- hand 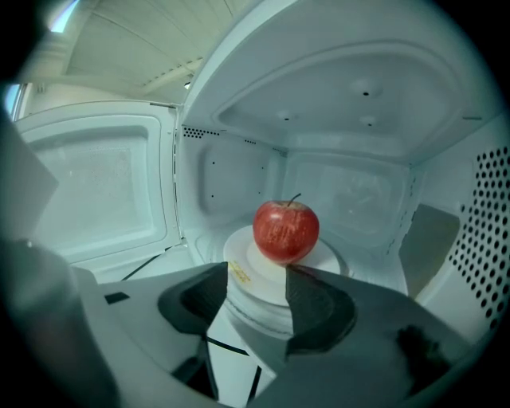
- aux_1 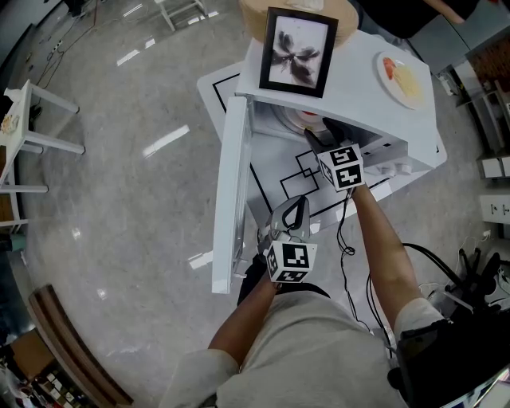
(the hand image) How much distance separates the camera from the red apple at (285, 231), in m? 0.108
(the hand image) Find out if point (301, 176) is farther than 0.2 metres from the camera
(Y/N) Y
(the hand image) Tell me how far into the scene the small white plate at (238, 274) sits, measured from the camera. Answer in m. 0.123
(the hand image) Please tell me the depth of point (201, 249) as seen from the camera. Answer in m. 0.160
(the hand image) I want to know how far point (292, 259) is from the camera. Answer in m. 0.117
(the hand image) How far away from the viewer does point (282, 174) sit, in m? 0.310
